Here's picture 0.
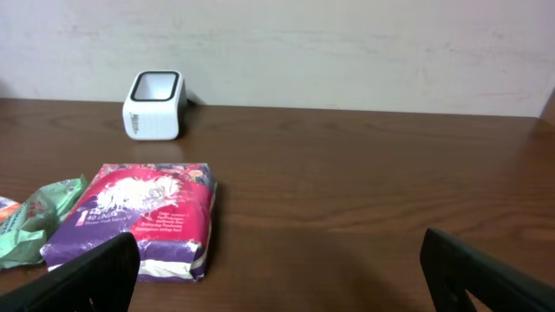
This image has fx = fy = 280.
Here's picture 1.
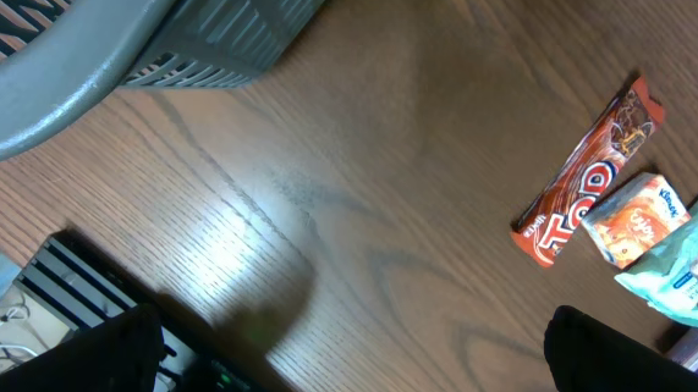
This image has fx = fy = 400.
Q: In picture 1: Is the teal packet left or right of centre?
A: Right.
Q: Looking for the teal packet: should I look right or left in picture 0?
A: Left.
